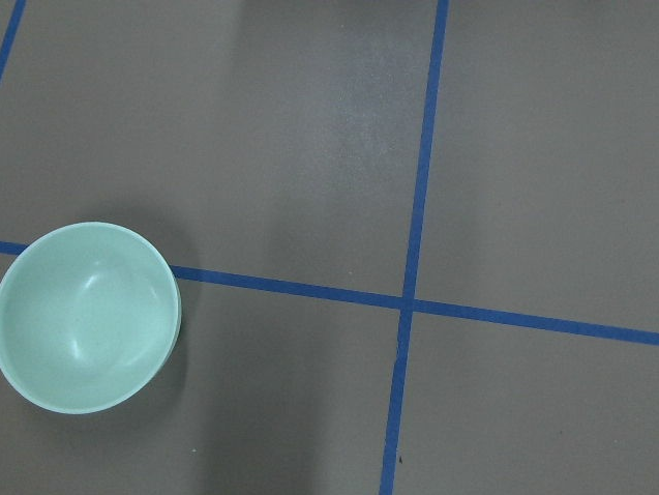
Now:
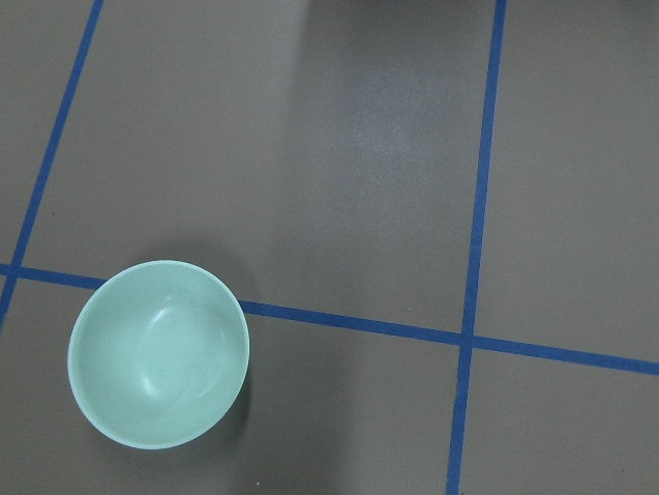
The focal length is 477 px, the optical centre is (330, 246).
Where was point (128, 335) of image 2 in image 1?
[58, 301]
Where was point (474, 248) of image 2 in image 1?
[416, 211]
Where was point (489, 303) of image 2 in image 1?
[431, 267]
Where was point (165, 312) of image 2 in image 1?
[95, 277]
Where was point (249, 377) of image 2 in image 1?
[186, 343]
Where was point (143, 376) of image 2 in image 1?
[74, 343]
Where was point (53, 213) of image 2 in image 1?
out of view
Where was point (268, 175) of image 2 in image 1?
[207, 138]
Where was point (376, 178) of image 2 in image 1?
[318, 141]
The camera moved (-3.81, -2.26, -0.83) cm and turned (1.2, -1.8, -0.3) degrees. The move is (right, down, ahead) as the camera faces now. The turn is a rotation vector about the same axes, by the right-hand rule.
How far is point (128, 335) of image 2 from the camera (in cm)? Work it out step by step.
Match in image 1: (58, 301)
Lens distortion: small
Without the rotation = (58, 301) rotated by (-1.2, 1.8, 0.3) degrees = (77, 309)
Disparity in x = 77 - 128 = -51 px
Pixels from centre = 77 - 330 = -253 px
Depth = (focal length * move right - pixels from centre * move ahead) / disparity = (477 * (-3.81) - (-253) * (-0.83)) / (-51) = (-1817.37 - 209.99) / (-51) = -2027.36 / (-51) = 39.8 cm
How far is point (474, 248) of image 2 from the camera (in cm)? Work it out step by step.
Match in image 1: (416, 211)
Lens distortion: small
Without the rotation = (416, 211) rotated by (-1.2, 1.8, 0.3) degrees = (432, 221)
Disparity in x = 432 - 474 = -42 px
Pixels from centre = 432 - 330 = 102 px
Depth = (focal length * move right - pixels from centre * move ahead) / disparity = (477 * (-3.81) - 102 * (-0.83)) / (-42) = (-1817.37 - (-84.66)) / (-42) = -1732.71 / (-42) = 41.3 cm
